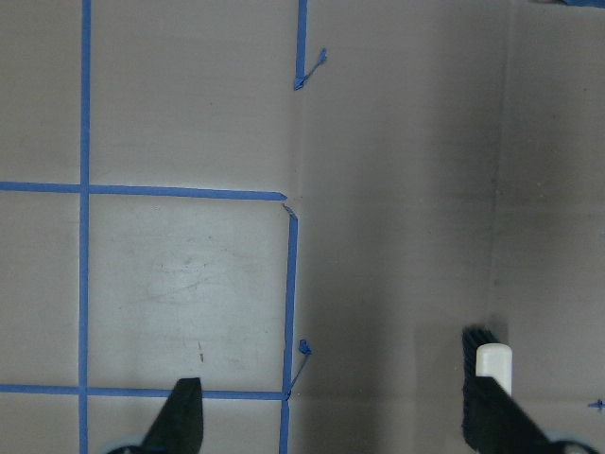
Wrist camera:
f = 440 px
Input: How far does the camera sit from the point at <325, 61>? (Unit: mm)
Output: Maybe 498 millimeters.
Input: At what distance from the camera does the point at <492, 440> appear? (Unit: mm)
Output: Maybe 128 millimeters.
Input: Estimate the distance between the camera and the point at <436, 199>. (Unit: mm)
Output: Estimated at 515 millimeters.
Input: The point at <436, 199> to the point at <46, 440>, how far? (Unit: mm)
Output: Approximately 544 millimeters.
